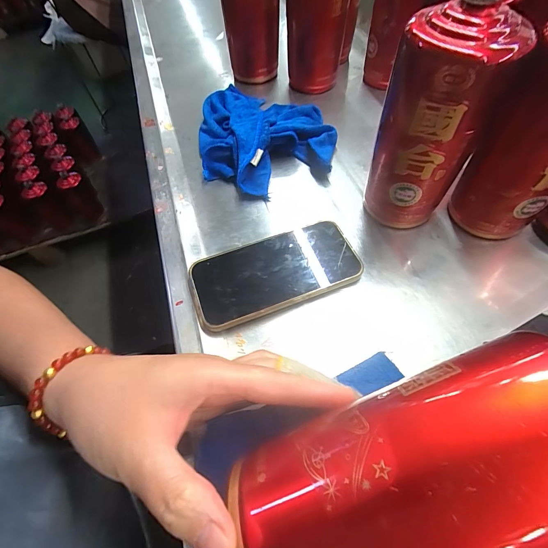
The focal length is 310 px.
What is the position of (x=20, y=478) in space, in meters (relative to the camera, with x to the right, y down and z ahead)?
(-0.131, 0.106, 0.162)

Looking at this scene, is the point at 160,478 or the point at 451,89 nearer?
the point at 160,478

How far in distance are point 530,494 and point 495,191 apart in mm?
243

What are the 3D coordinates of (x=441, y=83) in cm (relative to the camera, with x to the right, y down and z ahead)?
(11.0, -12.5, 20.5)

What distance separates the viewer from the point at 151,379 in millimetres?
162

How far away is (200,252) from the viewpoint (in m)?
0.330

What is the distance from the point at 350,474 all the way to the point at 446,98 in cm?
23.4

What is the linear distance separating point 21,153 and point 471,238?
136.8cm

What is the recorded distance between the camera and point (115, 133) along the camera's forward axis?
4.937 feet

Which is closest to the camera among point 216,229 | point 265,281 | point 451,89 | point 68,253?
point 451,89

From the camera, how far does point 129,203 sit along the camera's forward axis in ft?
3.873

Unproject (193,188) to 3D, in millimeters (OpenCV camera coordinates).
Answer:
(-100, -107, 389)

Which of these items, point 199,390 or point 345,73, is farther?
point 345,73

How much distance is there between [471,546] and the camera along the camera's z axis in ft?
0.396

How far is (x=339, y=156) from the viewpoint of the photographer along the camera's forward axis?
400mm

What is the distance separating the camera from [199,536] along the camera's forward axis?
122mm

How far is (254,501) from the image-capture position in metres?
0.147

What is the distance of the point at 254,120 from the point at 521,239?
0.327 meters

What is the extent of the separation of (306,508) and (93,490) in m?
0.131

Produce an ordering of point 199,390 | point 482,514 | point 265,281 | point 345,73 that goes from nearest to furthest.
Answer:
point 482,514 < point 199,390 < point 265,281 < point 345,73

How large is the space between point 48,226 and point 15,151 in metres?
0.273

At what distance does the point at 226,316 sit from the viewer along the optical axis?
27.7 cm

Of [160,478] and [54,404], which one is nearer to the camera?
[160,478]
